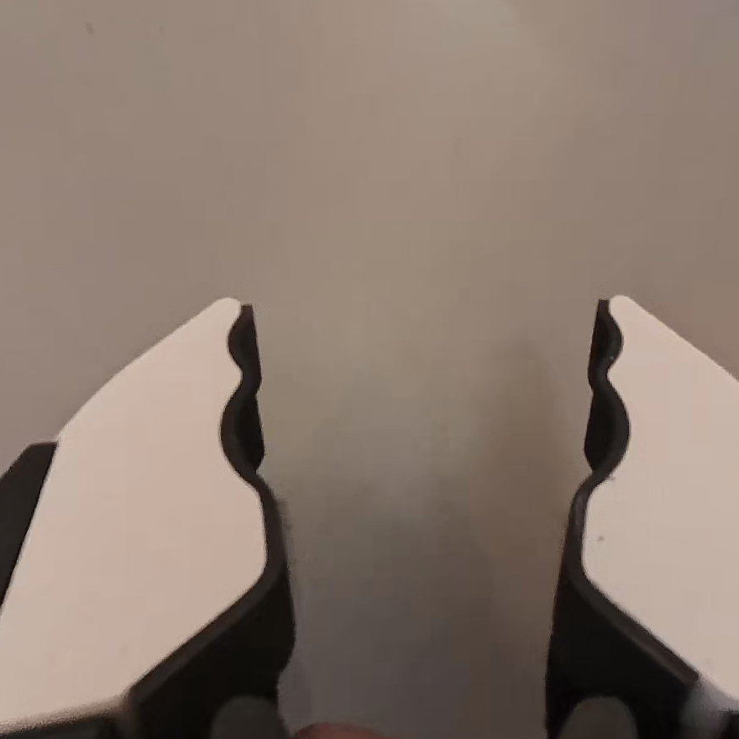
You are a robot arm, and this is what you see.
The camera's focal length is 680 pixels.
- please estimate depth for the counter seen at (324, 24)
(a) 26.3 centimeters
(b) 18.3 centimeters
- a
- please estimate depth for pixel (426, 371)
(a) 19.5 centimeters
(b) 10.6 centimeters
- a
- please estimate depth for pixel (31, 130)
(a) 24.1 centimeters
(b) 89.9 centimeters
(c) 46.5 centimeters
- a
